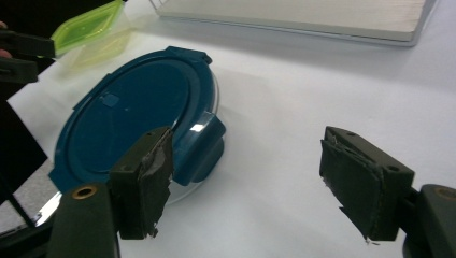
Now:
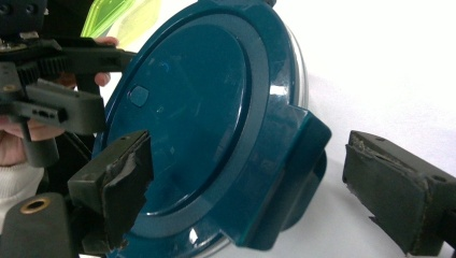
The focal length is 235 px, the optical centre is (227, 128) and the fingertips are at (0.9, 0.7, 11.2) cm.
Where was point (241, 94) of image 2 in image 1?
[183, 106]
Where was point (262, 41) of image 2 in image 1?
[200, 81]
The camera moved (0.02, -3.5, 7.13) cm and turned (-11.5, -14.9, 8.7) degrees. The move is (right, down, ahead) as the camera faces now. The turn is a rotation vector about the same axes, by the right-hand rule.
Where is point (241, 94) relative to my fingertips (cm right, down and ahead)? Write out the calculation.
Same point in image 1: (183, 106)
Lens distortion: small
Without the rotation = (183, 106) rotated by (11.5, 14.9, -8.7) degrees = (238, 60)
Disparity in y = 60 - 94 = -34 px
Pixels from centre = 60 - 128 = -68 px
Depth = (focal length · move down - pixels from centre · move ahead) / disparity = (235 · (-3.5) - (-68) · 7.13) / (-34) = (-822.5 - (-484.84)) / (-34) = -337.66 / (-34) = 9.9 cm
Right of the camera = (x - centre x) · depth / focal length = (241 - 227) · 9.9 / 235 = 0.6 cm
Down from the camera = (y - centre y) · depth / focal length = (94 - 128) · 9.9 / 235 = -1.4 cm
Offset = (right, down, depth) - fingertips = (0.6, -1.4, 9.9) - (0.9, 0.7, 11.2) = (-0.3, -2.1, -1.3) cm
Between the fingers? no
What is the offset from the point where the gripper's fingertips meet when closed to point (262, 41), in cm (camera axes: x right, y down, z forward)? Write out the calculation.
Same point in image 1: (200, 81)
Lens distortion: small
Without the rotation = (200, 81) rotated by (11.5, 14.9, -8.7) degrees = (251, 29)
Disparity in y = 29 - 41 = -12 px
Pixels from centre = 29 - 128 = -99 px
Depth = (focal length · move down - pixels from centre · move ahead) / disparity = (235 · (-3.5) - (-99) · 7.13) / (-12) = (-822.5 - (-705.87)) / (-12) = -116.63 / (-12) = 9.7 cm
Right of the camera = (x - centre x) · depth / focal length = (262 - 227) · 9.7 / 235 = 1.4 cm
Down from the camera = (y - centre y) · depth / focal length = (41 - 128) · 9.7 / 235 = -3.6 cm
Offset = (right, down, depth) - fingertips = (1.4, -3.6, 9.7) - (0.9, 0.7, 11.2) = (0.5, -4.3, -1.5) cm
Between the fingers? no
